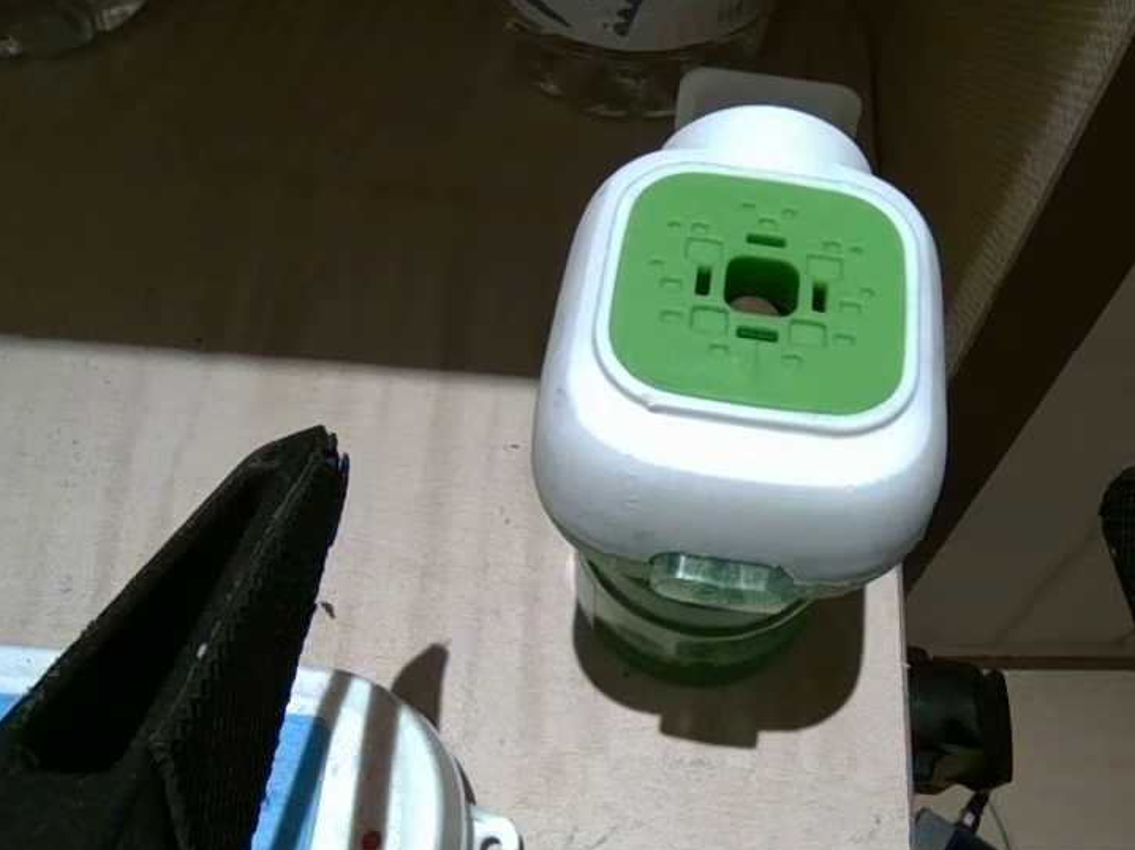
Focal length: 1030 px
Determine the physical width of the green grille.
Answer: about 3.7 centimeters
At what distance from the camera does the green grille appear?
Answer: about 13.6 centimeters
